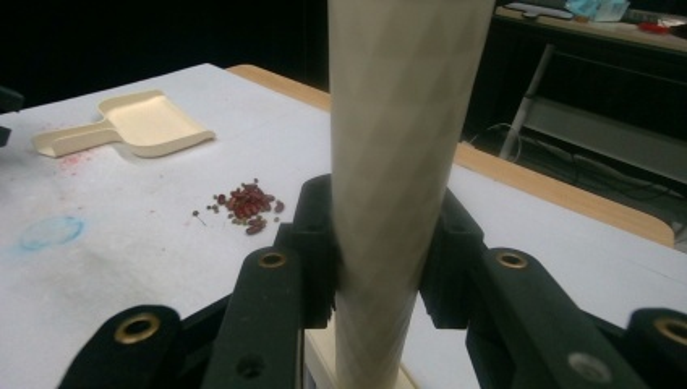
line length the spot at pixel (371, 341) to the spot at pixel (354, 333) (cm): 0.5
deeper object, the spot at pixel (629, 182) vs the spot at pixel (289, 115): spot at pixel (629, 182)
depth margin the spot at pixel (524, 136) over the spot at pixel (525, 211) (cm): 150.6
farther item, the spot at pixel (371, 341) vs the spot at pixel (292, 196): spot at pixel (292, 196)
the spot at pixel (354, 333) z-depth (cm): 9.5
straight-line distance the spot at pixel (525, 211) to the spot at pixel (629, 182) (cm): 173.0
